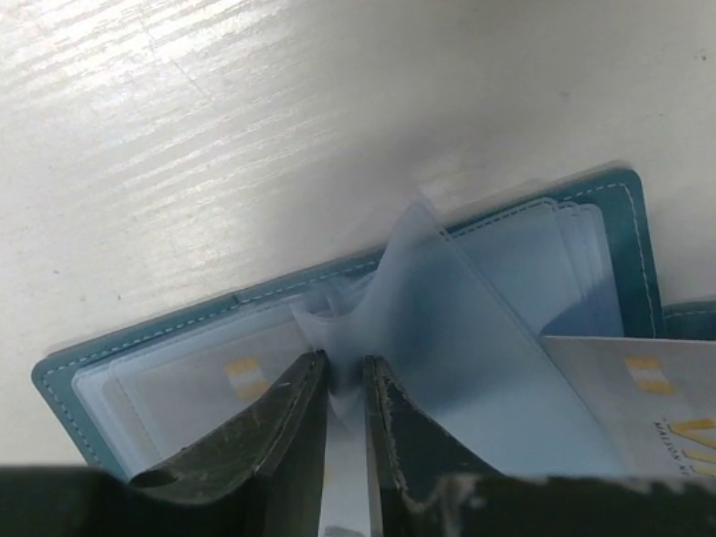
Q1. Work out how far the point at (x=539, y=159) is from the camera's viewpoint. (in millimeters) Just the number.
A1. 139

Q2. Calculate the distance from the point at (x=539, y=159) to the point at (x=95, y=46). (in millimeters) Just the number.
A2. 100

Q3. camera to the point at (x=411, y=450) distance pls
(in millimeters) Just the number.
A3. 83

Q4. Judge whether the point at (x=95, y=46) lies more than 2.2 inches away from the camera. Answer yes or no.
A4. yes

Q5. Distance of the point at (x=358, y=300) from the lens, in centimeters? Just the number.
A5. 14.2

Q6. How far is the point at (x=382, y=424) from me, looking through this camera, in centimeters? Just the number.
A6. 9.4

